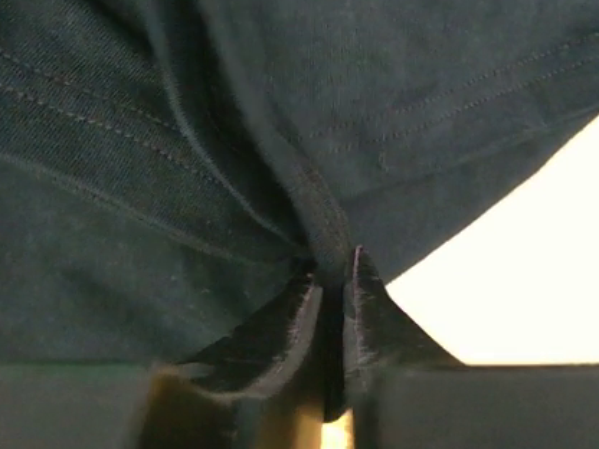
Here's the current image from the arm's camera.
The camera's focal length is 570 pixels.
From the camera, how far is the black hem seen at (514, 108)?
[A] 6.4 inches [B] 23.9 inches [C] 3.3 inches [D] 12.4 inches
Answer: [A] 6.4 inches
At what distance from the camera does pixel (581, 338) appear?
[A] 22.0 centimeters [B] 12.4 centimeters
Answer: [A] 22.0 centimeters
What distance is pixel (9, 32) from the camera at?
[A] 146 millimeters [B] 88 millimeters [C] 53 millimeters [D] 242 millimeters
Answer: [A] 146 millimeters
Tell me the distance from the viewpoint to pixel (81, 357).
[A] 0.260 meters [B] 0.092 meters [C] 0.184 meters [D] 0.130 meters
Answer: [C] 0.184 meters
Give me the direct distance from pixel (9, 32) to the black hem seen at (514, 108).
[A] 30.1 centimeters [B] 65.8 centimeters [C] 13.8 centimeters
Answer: [C] 13.8 centimeters
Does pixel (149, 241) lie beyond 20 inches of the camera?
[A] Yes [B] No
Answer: [B] No
